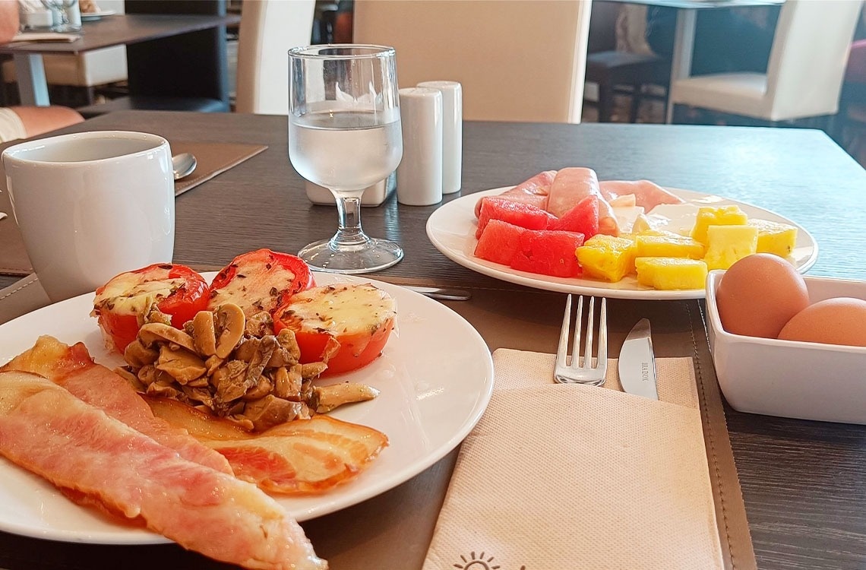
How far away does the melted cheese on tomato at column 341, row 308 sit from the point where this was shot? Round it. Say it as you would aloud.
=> Fifty-eight centimetres
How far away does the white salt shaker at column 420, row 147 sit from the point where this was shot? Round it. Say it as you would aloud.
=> Eighty-six centimetres
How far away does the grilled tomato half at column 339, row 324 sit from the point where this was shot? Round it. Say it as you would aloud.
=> Fifty-six centimetres
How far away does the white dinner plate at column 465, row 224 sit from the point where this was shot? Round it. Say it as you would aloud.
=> Seventy-seven centimetres
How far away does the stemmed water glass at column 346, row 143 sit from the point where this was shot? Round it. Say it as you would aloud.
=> Seventy-three centimetres
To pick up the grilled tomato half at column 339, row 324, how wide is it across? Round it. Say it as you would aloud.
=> Six centimetres
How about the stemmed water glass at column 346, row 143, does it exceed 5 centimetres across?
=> Yes
